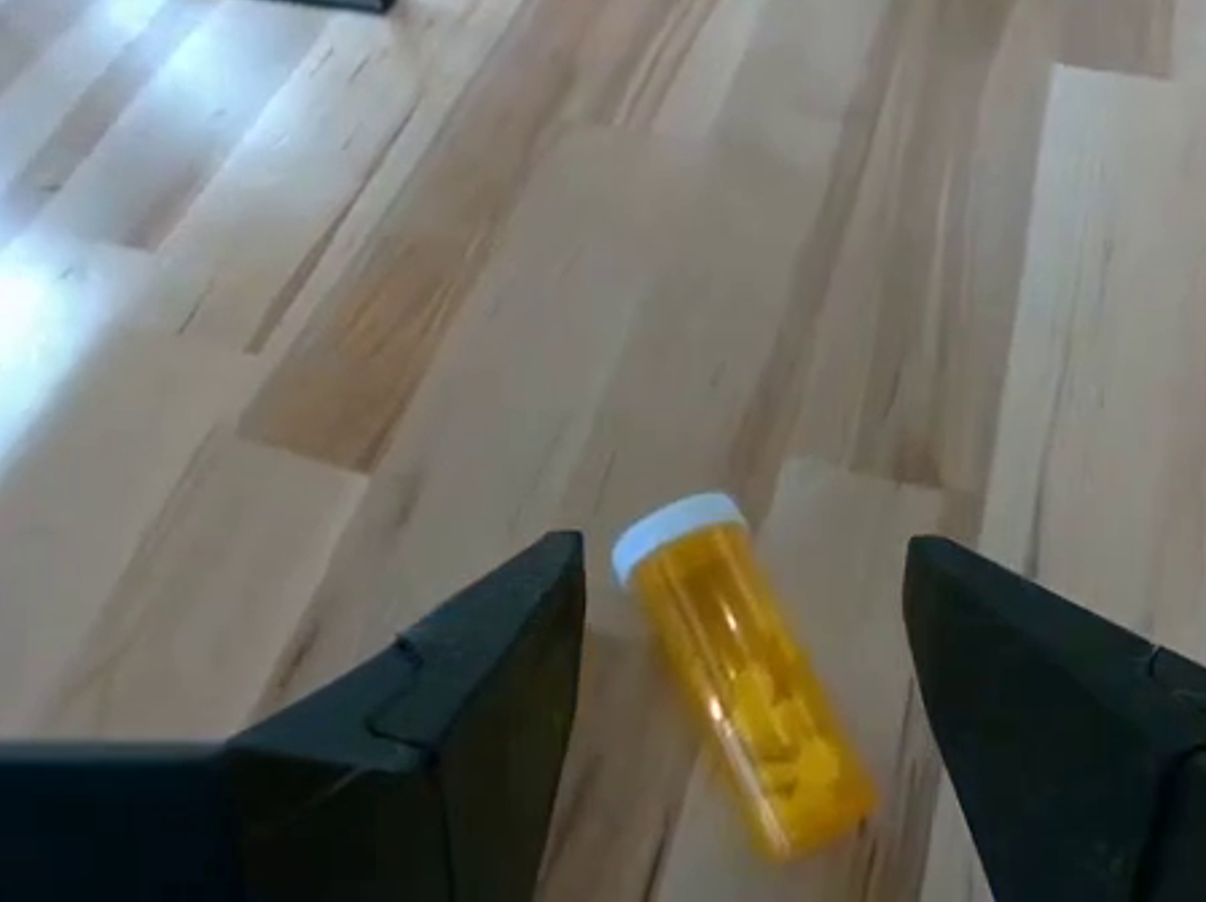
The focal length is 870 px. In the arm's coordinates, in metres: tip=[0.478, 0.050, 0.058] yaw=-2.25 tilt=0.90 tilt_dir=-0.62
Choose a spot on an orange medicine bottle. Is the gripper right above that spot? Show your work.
Orange medicine bottle: pixel (686, 565)
Where the gripper would land: (762, 688)
Gap right in the image ≈ -0.013 m
Gap up in the image ≈ 0.021 m
Image right, in the arm's axes = (cos(yaw), sin(yaw)) = (cos(-2.25), sin(-2.25)) = (-0.628, -0.778)
Image up, in the arm's axes = (-sin(yaw), cos(yaw)) = (0.778, -0.628)
Move = gap right × image right + gap up × image up = -0.013 × (-0.628, -0.778) + 0.021 × (0.778, -0.628) = (0.025, -0.003) m
Target = tip + move = (0.478, 0.050) + (0.025, -0.003) = (0.503, 0.047) m
Distance to move = √(0.025² + (-0.003)²) = 0.025 m
Lined up (within 0.02 m)? 0.025 ≥ 0.02, so no
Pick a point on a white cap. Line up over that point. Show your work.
White cap: pixel (705, 511)
Where the gripper would land: (762, 688)
Gap right in the image ≈ -0.009 m
Gap up in the image ≈ 0.030 m
Image right, in the arm's axes = (cos(yaw), sin(yaw)) = (cos(-2.25), sin(-2.25)) = (-0.628, -0.778)
Image up, in the arm's axes = (-sin(yaw), cos(yaw)) = (0.778, -0.628)
Move = gap right × image right + gap up × image up = -0.009 × (-0.628, -0.778) + 0.030 × (0.778, -0.628) = (0.029, -0.012) m
Target = tip + move = (0.478, 0.050) + (0.029, -0.012) = (0.507, 0.038) m
Distance to move = √(0.029² + (-0.012)²) = 0.031 m
Already lined up (within 0.02 m)? 0.031 ≥ 0.02, so no
